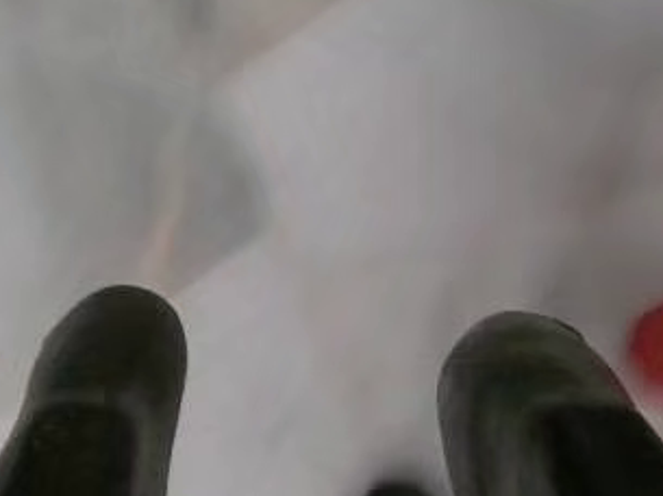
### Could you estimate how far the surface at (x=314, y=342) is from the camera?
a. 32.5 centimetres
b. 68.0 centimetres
b.

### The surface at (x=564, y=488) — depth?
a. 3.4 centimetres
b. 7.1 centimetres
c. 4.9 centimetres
b.

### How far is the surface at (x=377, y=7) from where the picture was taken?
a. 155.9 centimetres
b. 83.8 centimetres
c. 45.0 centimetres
b.

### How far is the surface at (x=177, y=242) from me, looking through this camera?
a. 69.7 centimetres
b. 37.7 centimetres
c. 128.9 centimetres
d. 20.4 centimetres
a.

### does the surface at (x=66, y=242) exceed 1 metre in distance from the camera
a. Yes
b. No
b.

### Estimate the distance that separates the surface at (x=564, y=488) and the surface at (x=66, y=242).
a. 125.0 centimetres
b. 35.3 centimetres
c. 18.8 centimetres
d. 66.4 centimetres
d.

